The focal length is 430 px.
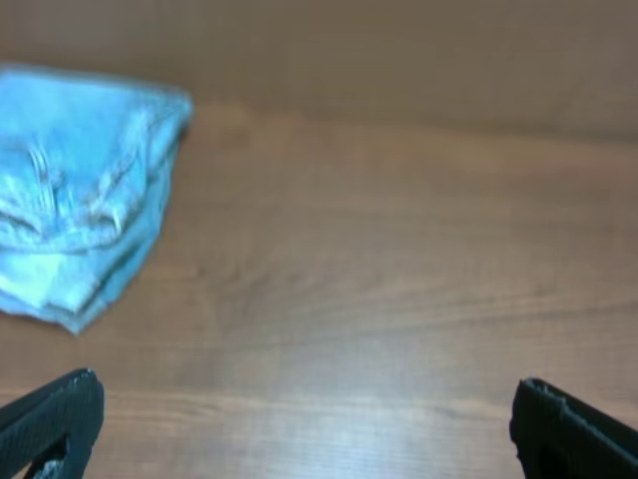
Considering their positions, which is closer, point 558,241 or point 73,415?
point 73,415

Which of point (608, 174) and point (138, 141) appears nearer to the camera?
point (138, 141)

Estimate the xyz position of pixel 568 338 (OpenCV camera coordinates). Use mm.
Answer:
(249, 99, 433)

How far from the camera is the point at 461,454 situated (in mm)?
355

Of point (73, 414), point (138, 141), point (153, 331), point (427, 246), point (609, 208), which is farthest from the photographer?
point (609, 208)

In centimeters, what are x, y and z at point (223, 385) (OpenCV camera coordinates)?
(-8.0, 12.2, 36.0)

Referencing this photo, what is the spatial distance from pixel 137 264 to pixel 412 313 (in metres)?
0.270

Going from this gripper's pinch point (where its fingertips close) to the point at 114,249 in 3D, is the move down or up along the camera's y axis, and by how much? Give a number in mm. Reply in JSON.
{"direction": "up", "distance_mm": 25}

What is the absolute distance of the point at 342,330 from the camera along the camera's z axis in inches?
15.93

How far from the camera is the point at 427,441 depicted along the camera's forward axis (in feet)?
1.172

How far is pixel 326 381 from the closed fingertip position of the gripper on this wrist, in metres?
0.293

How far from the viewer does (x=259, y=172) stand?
509 mm

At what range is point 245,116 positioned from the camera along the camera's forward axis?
0.564 m

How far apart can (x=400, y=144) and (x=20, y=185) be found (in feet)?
1.423

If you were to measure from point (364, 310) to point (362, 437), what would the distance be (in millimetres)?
115

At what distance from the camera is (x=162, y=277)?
411 millimetres

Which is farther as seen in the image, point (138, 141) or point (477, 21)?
point (477, 21)

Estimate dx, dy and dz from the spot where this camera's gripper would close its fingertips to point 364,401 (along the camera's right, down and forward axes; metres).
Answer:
(0.042, 0.104, 0.274)

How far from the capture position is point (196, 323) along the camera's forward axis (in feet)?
1.274

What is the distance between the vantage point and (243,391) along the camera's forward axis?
35.9 centimetres

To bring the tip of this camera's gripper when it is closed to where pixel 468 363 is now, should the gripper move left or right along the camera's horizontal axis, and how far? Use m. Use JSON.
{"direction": "right", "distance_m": 0.141}

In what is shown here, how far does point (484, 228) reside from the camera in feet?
1.655

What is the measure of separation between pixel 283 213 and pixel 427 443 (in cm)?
26.5

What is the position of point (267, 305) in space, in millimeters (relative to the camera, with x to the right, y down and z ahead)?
(-49, 63, 410)

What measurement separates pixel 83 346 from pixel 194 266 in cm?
11.9

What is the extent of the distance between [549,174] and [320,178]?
1.017 feet

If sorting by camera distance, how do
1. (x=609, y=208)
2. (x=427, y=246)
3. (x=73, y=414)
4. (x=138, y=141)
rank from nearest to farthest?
(x=73, y=414)
(x=138, y=141)
(x=427, y=246)
(x=609, y=208)
